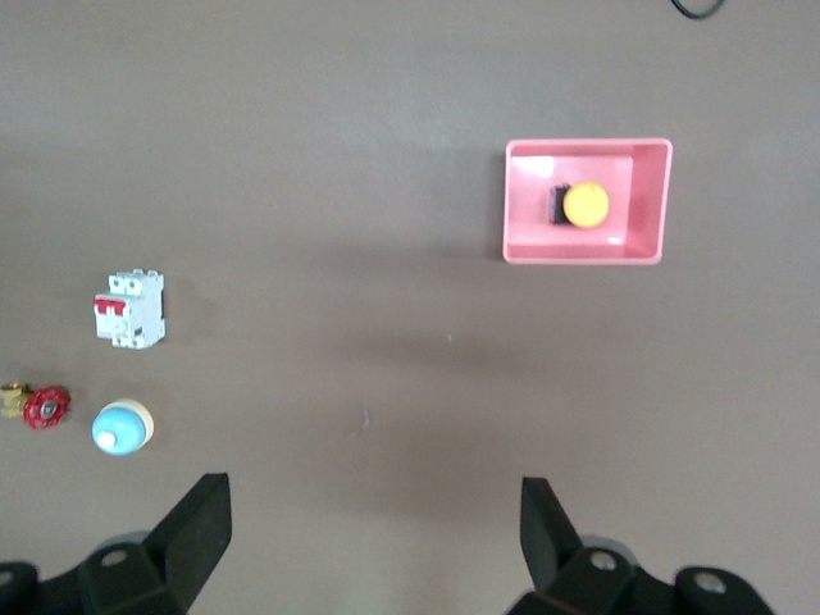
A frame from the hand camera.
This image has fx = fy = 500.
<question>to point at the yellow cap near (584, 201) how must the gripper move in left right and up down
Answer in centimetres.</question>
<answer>right by 16.4 / up by 12.2</answer>
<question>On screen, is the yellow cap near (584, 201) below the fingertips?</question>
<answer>no</answer>
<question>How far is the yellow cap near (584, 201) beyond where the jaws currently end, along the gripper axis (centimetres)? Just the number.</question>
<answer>28.5</answer>
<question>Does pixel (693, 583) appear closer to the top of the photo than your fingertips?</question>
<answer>no</answer>
